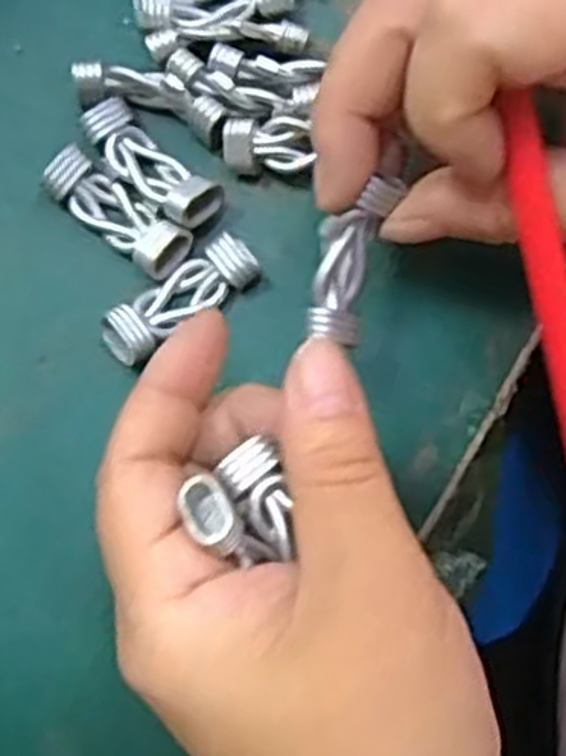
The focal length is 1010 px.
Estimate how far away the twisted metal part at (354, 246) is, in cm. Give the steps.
Opposite edges: (380, 171), (326, 340)
True span ≈ 4.3 cm
Apparent span = √((380 - 326)² + (340 - 171)²) = 177 px
Depth = focal length × true span / apparent span = 1010 × 4.3 / 177 = 24.5 cm
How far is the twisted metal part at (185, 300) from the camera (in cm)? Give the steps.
Opposite edges: (107, 350), (249, 248)
True span ≈ 4.7 cm
Apparent span = √((249 - 107)² + (350 - 248)²) = 175 px
Depth = focal length × true span / apparent span = 1010 × 4.7 / 175 = 27.1 cm
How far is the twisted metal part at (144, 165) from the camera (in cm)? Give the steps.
Opposite edges: (83, 109), (215, 222)
True span ≈ 4.8 cm
Apparent span = √((215 - 83)² + (222 - 109)²) = 174 px
Depth = focal length × true span / apparent span = 1010 × 4.8 / 174 = 27.9 cm
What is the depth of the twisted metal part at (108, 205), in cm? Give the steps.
Opposite edges: (49, 163), (179, 264)
True span ≈ 4.5 cm
Apparent span = √((179 - 49)² + (264 - 163)²) = 165 px
Depth = focal length × true span / apparent span = 1010 × 4.5 / 165 = 27.5 cm
